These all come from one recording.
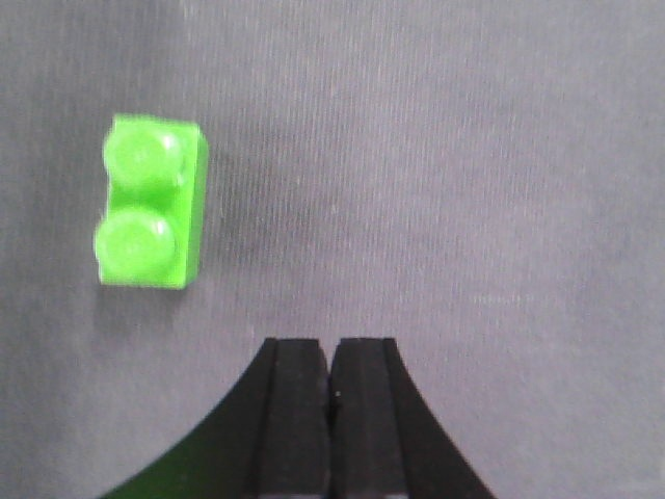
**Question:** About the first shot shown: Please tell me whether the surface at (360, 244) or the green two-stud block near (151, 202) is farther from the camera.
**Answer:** surface at (360, 244)

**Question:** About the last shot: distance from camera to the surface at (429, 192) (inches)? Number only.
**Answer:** 9.6

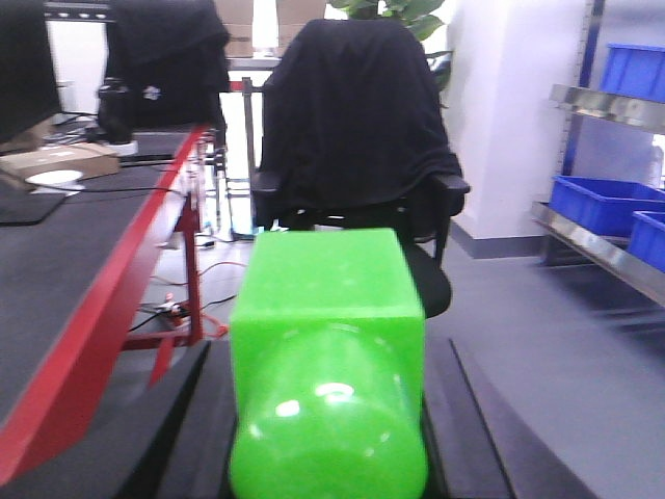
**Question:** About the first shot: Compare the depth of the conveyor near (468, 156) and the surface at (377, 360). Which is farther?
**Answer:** conveyor near (468, 156)

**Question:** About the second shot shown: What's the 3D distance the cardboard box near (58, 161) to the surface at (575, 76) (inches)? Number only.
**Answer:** 81.6

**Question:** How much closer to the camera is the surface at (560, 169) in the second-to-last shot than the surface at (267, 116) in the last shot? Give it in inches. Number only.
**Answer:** 53.5

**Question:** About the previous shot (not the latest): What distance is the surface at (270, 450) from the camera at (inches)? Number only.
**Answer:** 2.9

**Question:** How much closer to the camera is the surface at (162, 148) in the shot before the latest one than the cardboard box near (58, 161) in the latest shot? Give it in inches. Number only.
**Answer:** 39.8

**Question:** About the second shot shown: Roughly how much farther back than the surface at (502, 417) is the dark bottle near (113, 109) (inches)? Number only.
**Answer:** 53.0

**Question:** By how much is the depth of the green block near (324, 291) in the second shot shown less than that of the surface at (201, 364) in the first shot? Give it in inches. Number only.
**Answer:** 5.7

